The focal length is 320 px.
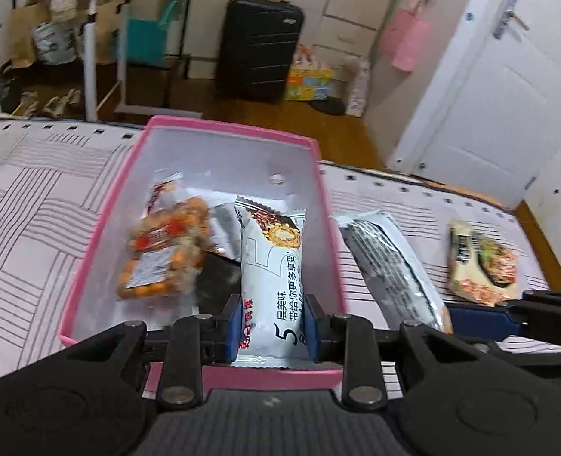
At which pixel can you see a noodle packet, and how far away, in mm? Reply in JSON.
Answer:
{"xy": [481, 263], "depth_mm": 427}

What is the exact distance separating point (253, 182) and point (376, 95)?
4.686ft

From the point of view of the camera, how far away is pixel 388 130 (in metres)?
1.453

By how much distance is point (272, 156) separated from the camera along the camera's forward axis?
0.402 m

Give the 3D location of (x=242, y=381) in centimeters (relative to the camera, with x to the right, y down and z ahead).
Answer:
(-2.5, 10.2, 19.4)

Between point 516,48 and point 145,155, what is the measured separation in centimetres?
148.1

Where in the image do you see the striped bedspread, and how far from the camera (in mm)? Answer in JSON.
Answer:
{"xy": [8, 220], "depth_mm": 305}

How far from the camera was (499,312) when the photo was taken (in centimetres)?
14.6

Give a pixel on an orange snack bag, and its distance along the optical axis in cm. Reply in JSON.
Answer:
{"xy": [163, 254], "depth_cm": 27.8}

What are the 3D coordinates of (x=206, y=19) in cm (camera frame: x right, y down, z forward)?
(-35.8, -103.0, 131.0)

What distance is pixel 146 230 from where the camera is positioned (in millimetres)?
313

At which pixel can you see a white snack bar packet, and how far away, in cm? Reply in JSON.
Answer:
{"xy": [272, 280], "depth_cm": 14.5}

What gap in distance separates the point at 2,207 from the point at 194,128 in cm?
29.3

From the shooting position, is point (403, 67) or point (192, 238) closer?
point (192, 238)

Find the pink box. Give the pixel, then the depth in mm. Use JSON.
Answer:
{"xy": [197, 142], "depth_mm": 380}

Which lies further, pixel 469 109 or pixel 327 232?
pixel 469 109

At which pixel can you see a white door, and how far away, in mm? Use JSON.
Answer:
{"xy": [481, 90], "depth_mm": 1111}

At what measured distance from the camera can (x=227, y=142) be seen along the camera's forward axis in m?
0.384

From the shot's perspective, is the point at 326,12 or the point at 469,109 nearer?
the point at 469,109

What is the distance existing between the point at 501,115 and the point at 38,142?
1683 mm

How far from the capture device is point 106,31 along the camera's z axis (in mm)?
1030

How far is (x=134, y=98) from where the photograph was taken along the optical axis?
3.990 feet

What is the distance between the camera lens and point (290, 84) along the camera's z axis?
1.575 m
